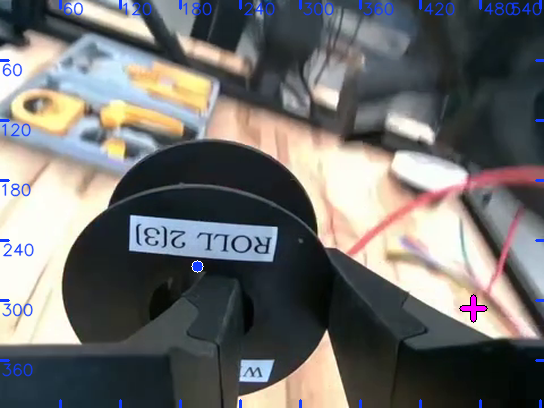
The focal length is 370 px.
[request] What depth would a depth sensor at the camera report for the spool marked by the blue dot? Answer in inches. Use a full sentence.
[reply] The spool marked by the blue dot is at a depth of 3.5 inches.
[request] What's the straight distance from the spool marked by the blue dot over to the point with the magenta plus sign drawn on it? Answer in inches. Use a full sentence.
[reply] The vector from the spool marked by the blue dot to the point with the magenta plus sign drawn on it has a length of 17.8 inches.
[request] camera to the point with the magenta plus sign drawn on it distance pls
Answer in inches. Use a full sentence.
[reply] The point with the magenta plus sign drawn on it has a depth from the camera of 17.6 inches.
